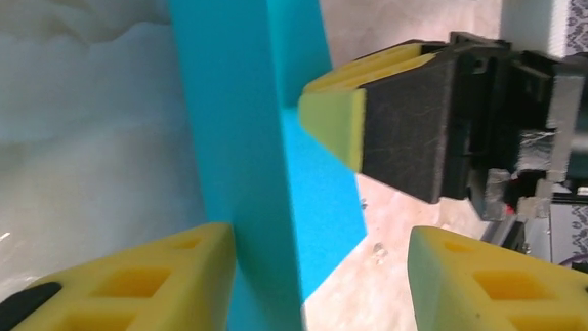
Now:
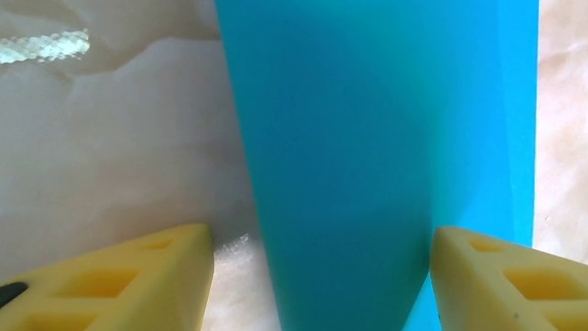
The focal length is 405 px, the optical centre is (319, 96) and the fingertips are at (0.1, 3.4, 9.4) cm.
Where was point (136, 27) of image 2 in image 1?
[123, 14]
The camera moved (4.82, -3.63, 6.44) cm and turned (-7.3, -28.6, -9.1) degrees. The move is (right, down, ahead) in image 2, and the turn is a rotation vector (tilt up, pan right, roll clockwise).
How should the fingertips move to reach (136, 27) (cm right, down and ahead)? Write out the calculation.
Match in image 1: (123, 14)
Lens distortion: small
Corrected for the turn = (123, 14) rotated by (7.3, 28.6, 9.1) degrees = (353, -45)
Shift in x = 353 - 136 = 217 px
Pixels from centre = 353 - 319 = 34 px
Depth = (focal length × move right - pixels from centre × move ahead) / shift = (405 × 4.82 - 34 × 6.44) / 217 = (1952.1 - 218.96) / 217 = 1733.14 / 217 = 8.0 cm
Right of the camera = (x - centre x) × depth / focal length = (136 - 319) × 8.0 / 405 = -3.6 cm
Down from the camera = (y - centre y) × depth / focal length = (27 - 96) × 8.0 / 405 = -1.4 cm
From the fingertips = (right, down, depth) - fingertips = (-3.6, -1.4, 8.0) - (0.1, 3.4, 9.4) = (-3.7, -4.8, -1.4) cm
Between the fingers? no
